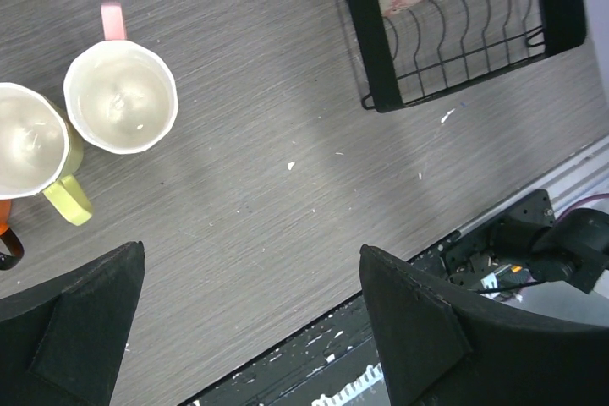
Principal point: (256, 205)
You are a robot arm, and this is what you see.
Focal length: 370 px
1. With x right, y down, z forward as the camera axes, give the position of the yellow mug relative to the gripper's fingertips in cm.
(-18.4, -6.7, 12.2)
